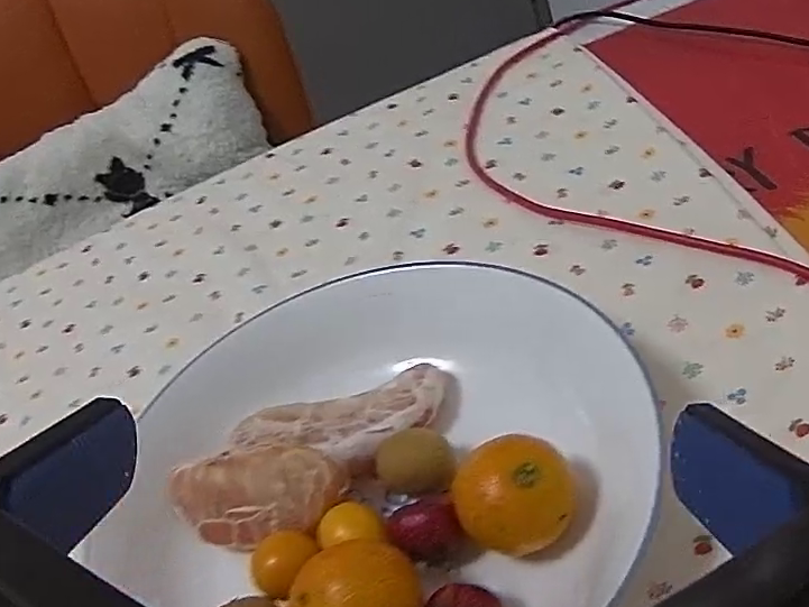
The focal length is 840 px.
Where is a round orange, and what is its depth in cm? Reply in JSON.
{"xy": [516, 487], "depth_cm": 24.5}
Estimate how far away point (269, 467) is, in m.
0.29
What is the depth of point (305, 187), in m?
0.51
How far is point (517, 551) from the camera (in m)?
0.25
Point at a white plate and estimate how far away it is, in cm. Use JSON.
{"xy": [541, 366], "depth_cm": 30.6}
